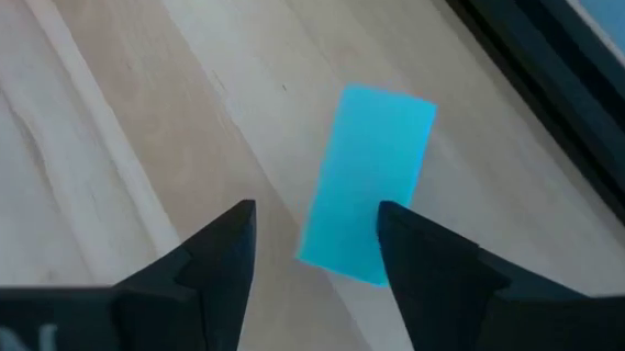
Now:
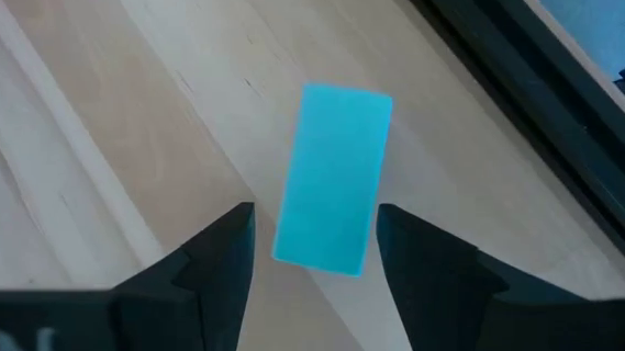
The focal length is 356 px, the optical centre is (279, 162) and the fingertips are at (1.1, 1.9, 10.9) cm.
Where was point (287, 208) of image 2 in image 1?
[314, 210]
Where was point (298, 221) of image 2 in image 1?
[324, 223]
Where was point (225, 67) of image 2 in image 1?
[262, 69]
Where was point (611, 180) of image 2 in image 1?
out of view
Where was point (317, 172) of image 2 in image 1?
[350, 176]
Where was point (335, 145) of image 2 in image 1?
[371, 150]
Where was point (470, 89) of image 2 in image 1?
[511, 100]
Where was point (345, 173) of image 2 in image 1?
[379, 179]
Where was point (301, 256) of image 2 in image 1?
[327, 259]
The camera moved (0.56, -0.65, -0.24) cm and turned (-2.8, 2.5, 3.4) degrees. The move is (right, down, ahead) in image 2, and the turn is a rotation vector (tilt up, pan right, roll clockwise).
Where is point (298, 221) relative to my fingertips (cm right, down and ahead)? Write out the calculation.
Same point in image 1: (324, 223)
Lens distortion: small
With the camera's turn undone = (324, 223) rotated by (2.8, -2.5, -3.4) degrees = (311, 203)
Parallax in y = 203 − 221 = -18 px
Pixels from centre = 203 − 162 = 41 px
Depth = (focal length × move down − pixels from centre × move ahead) / parallax = (356 × (-0.65) − 41 × (-0.24)) / (-18) = (-231.4 − (-9.84)) / (-18) = -221.56 / (-18) = 12.3 cm
Right of the camera = (x − centre x) × depth / focal length = (298 − 279) × 12.3 / 356 = 0.7 cm
Down from the camera = (y − centre y) × depth / focal length = (221 − 162) × 12.3 / 356 = 2.0 cm
Offset = (right, down, depth) − fingertips = (0.7, 2.0, 12.3) − (1.1, 1.9, 10.9) = (-0.4, 0.1, 1.4) cm
Is that point where the fingertips would close? maybe
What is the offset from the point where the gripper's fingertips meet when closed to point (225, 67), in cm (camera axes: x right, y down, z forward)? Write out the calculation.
Same point in image 1: (262, 69)
Lens distortion: small
With the camera's turn undone = (262, 69) rotated by (2.8, -2.5, -3.4) degrees = (240, 51)
Parallax in y = 51 − 67 = -16 px
Pixels from centre = 51 − 162 = -111 px
Depth = (focal length × move down − pixels from centre × move ahead) / parallax = (356 × (-0.65) − (-111) × (-0.24)) / (-16) = (-231.4 − 26.64) / (-16) = -258.04 / (-16) = 16.1 cm
Right of the camera = (x − centre x) × depth / focal length = (225 − 279) × 16.1 / 356 = -2.4 cm
Down from the camera = (y − centre y) × depth / focal length = (67 − 162) × 16.1 / 356 = -4.3 cm
Offset = (right, down, depth) − fingertips = (-2.4, -4.3, 16.1) − (1.1, 1.9, 10.9) = (-3.5, -6.2, 5.2) cm
Is that point where the fingertips would close? no
